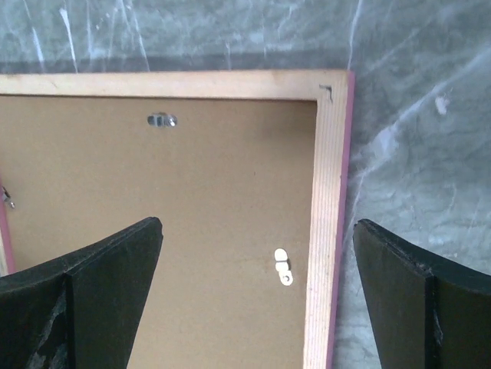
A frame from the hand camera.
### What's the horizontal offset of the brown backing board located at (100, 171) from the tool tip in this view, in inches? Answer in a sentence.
The arm's lateral step to align the jaws with the brown backing board located at (100, 171) is 5.3 inches left.

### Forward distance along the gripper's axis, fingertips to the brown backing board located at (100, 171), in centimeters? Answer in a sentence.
Only counting the approach direction, the brown backing board located at (100, 171) is forward of the fingertip plane by 10.2 centimeters.

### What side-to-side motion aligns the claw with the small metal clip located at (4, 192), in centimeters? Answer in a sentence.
The lateral offset of the small metal clip located at (4, 192) from the gripper fingertips is 26.6 centimeters left.

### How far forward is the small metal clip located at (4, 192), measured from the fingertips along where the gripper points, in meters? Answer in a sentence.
The small metal clip located at (4, 192) lies ahead of the gripper tips, along the gripper axis, by 0.127 meters.

